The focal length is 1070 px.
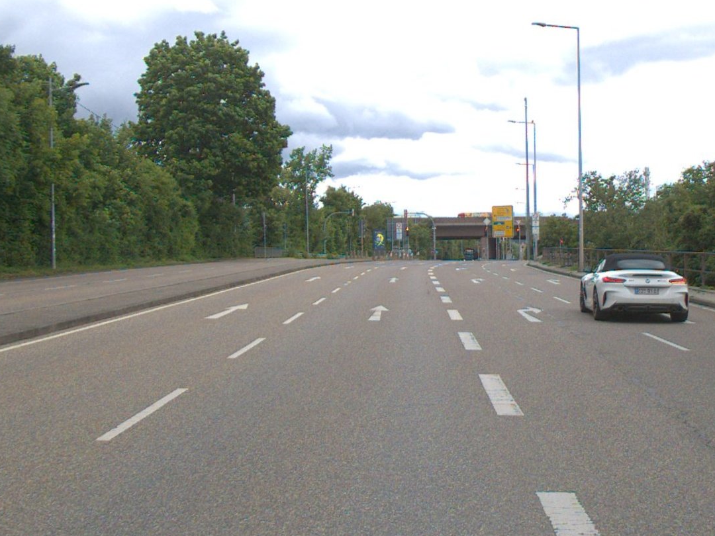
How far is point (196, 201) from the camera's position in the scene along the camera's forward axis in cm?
7625

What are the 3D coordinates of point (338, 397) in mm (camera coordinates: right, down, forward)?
(-184, 1238, 10858)

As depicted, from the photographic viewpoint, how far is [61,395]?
11.1 meters

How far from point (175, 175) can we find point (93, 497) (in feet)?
233

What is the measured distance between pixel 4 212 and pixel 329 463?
38.3 metres

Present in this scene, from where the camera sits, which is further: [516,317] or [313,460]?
[516,317]

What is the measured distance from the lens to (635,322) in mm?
21077

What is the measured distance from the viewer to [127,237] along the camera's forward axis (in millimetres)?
60648

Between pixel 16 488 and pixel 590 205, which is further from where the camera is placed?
pixel 590 205

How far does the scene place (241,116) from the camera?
77.9m

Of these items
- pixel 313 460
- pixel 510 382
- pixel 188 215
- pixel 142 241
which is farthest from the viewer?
pixel 188 215

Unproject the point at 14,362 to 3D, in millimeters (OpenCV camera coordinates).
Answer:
(-4339, 1145, 14108)

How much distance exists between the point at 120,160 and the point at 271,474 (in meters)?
56.6

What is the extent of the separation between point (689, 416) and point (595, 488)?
10.4 ft

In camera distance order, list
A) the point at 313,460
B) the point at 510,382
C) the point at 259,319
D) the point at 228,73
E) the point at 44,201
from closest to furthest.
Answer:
the point at 313,460
the point at 510,382
the point at 259,319
the point at 44,201
the point at 228,73

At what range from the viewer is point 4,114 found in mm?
37535

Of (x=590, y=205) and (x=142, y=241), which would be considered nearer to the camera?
(x=590, y=205)

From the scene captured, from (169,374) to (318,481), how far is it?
6085mm

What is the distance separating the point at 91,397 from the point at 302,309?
1440cm

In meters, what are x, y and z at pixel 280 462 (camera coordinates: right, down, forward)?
(-0.54, 1.31, 7.66)

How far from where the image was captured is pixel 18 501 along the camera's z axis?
654cm

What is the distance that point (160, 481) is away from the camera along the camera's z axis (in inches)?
280

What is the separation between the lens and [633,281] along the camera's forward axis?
2010 cm
